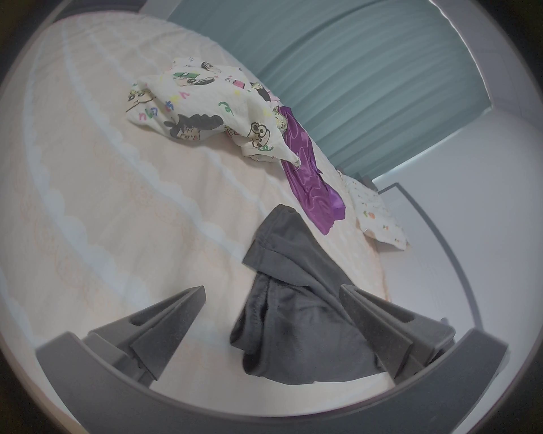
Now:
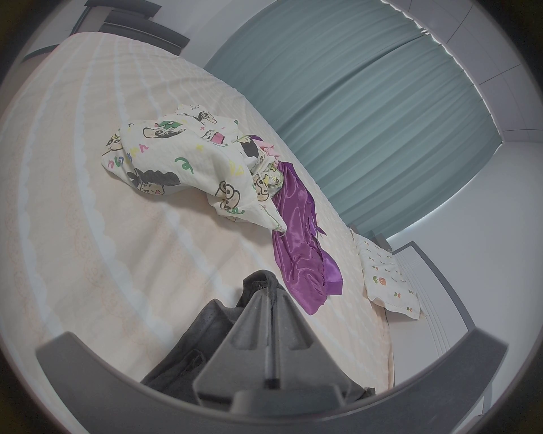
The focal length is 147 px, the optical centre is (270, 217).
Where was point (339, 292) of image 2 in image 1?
[343, 217]
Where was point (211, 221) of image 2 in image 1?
[240, 161]
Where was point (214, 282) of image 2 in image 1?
[261, 208]
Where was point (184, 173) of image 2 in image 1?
[227, 115]
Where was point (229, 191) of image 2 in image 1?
[262, 131]
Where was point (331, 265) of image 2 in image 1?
[334, 195]
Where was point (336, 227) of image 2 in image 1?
[327, 168]
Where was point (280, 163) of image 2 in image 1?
[279, 107]
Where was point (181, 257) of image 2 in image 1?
[232, 190]
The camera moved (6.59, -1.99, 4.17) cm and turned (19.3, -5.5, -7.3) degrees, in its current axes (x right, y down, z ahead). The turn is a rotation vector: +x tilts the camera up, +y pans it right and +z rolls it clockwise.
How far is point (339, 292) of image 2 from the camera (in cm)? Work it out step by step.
Match in image 1: (343, 217)
Lens distortion: too large to triangulate
Estimated depth ≈ 27.9 cm
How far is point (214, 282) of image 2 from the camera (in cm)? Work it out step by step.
Match in image 1: (261, 208)
Lens distortion: too large to triangulate
Estimated depth ≈ 15.1 cm
